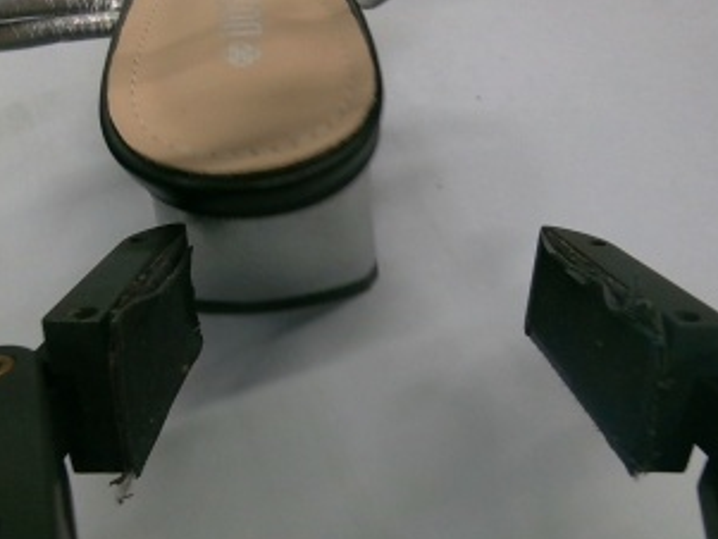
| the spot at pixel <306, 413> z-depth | 11.7 centimeters. |
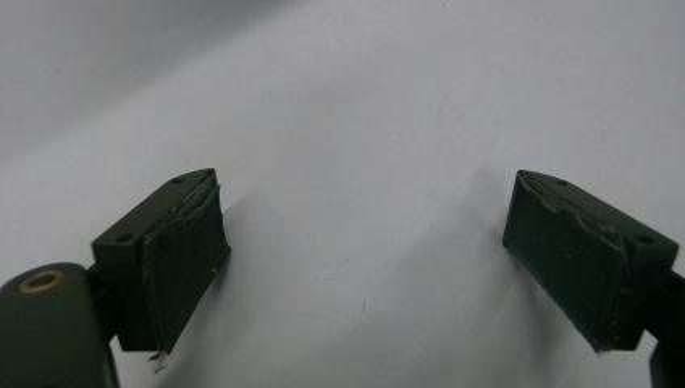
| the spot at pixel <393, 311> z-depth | 9.2 centimeters. |
